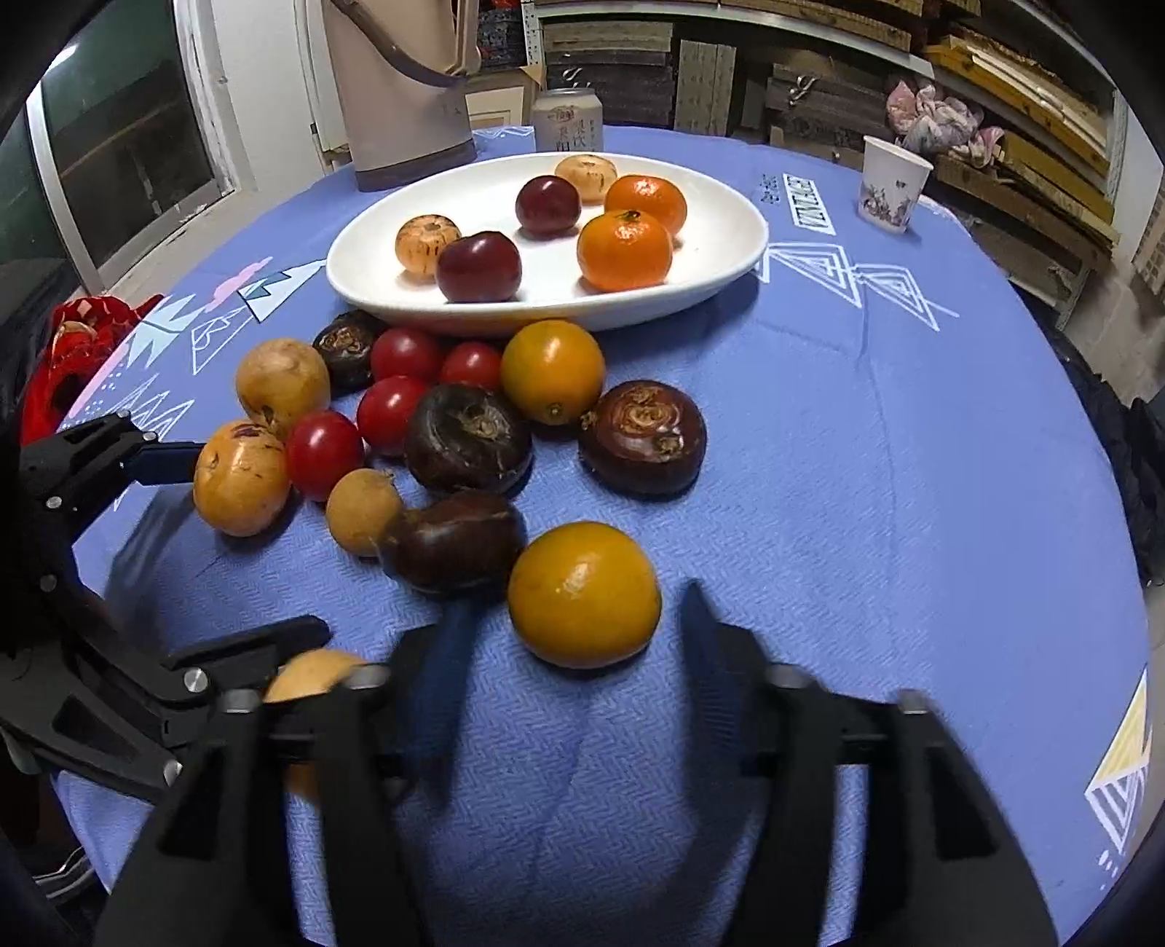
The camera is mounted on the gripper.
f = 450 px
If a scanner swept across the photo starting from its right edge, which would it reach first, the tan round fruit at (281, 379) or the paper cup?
the paper cup
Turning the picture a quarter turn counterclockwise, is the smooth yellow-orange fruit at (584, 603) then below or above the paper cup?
below
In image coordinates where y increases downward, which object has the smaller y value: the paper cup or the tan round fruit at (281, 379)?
the paper cup
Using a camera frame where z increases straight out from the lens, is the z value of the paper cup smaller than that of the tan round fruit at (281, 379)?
no
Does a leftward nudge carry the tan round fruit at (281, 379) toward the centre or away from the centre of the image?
away from the centre
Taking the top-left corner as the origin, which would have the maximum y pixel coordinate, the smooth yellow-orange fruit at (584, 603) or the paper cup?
the smooth yellow-orange fruit
